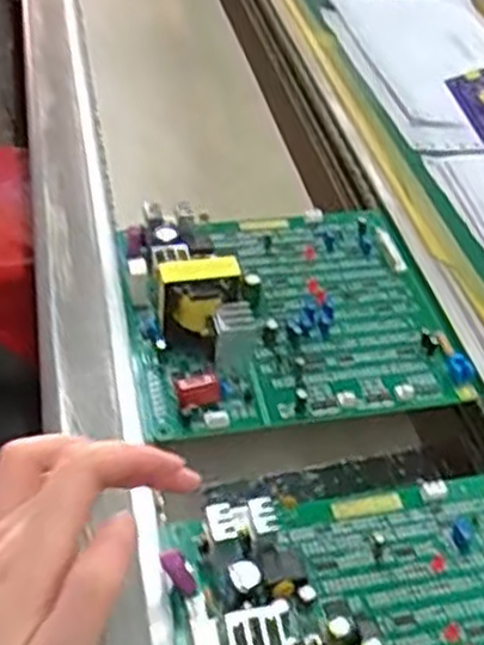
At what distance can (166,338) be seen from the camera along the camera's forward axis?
18.74 inches

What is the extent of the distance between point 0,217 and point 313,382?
0.691 metres

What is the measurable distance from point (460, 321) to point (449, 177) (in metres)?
0.151

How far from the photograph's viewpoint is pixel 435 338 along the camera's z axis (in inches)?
19.09

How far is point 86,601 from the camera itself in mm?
278

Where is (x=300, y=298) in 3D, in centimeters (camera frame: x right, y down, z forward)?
(3.6, -1.5, 51.9)

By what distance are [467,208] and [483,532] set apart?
25.4cm

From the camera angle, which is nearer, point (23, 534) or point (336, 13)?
point (23, 534)

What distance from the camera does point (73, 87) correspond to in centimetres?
64.4

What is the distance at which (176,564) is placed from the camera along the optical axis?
0.369 m

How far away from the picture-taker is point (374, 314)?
51.2 centimetres

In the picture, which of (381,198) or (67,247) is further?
(381,198)

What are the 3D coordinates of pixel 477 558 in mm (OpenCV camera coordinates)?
(109, 109, 392)

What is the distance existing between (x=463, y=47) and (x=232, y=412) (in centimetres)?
46.9

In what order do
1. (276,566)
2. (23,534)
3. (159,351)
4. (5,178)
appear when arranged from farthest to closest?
(5,178), (159,351), (276,566), (23,534)

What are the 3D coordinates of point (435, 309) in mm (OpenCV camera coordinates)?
(118, -8, 516)

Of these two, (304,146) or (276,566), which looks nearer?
(276,566)

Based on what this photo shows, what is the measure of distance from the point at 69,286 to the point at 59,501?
8.83 inches

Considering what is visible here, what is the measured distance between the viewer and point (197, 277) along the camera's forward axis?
45.5 centimetres

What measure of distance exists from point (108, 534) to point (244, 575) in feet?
0.269

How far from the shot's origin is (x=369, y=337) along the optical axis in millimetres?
497

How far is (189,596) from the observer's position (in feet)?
1.204

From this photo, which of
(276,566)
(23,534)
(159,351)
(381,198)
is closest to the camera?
(23,534)
